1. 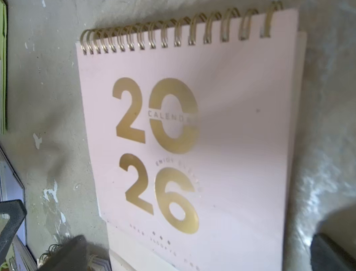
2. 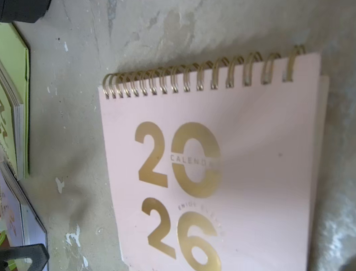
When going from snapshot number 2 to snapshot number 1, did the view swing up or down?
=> down
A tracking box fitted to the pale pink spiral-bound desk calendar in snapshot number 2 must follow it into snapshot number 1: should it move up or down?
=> up
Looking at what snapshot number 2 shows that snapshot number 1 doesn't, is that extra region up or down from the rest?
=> up
